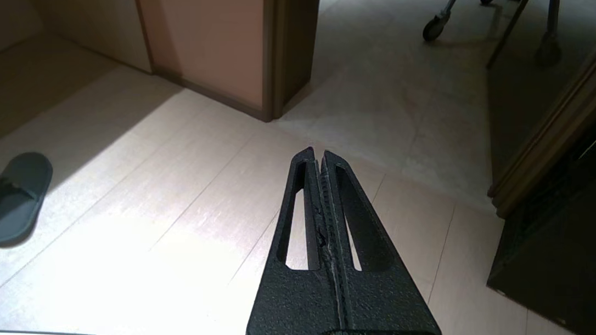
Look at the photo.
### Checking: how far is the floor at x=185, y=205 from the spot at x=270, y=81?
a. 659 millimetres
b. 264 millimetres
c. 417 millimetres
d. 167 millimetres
c. 417 millimetres

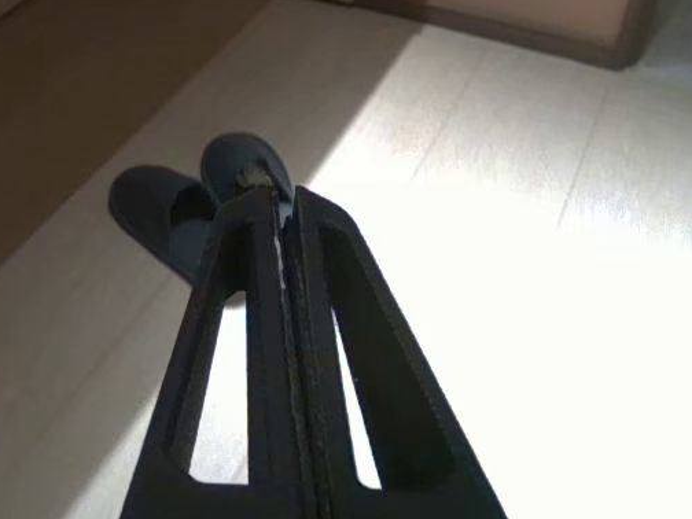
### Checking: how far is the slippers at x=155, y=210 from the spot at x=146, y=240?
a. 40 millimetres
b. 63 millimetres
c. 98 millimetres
a. 40 millimetres

